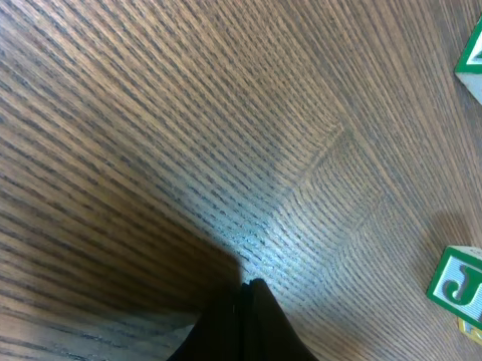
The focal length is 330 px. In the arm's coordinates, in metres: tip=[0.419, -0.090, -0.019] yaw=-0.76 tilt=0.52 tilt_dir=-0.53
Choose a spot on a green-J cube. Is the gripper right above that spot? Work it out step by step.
Green-J cube: pixel (481, 285)
Going straight down, the gripper lands at: (235, 290)
Error right in the image ~ 0.116 m
Error up in the image ~ -0.029 m
Image right, in the arm's axes = (cos(yaw), sin(yaw)) = (cos(-0.76), sin(-0.76)) = (0.725, -0.689)
Image up, in the arm's axes = (-sin(yaw), cos(yaw)) = (0.689, 0.725)
Move = error right * image right + error up * image up = 0.116 * (0.725, -0.689) + (-0.029) * (0.689, 0.725) = (0.064, -0.101) m
Target = tip + move = (0.419, -0.090) + (0.064, -0.101) = (0.483, -0.191) m
Distance to move = sqrt(0.064**2 + (-0.101)**2) = 0.120 m
Lined up (within 0.02 m)? 0.120 >= 0.02, so no
